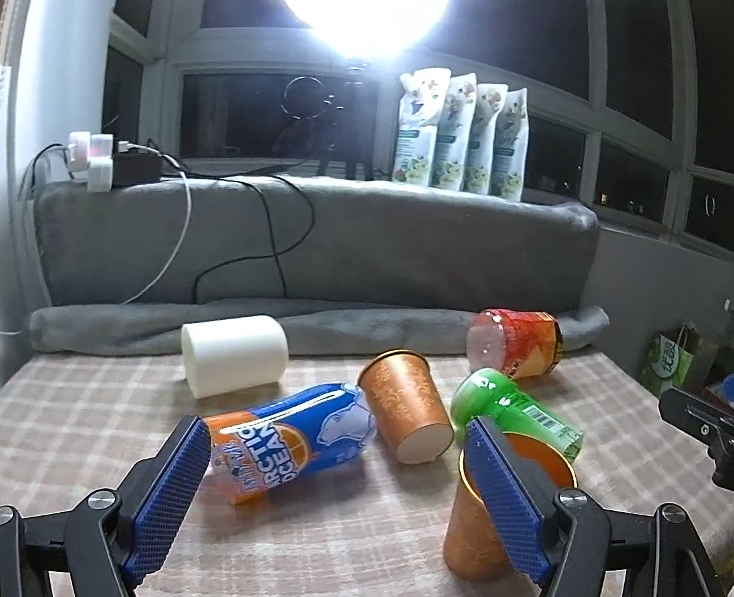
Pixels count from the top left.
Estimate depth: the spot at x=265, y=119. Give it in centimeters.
111.6
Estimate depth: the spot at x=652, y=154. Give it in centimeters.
139.0
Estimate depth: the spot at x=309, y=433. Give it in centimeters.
25.5
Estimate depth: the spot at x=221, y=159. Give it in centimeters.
111.9
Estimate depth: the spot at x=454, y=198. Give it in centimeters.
48.9
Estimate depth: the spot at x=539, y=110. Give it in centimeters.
123.5
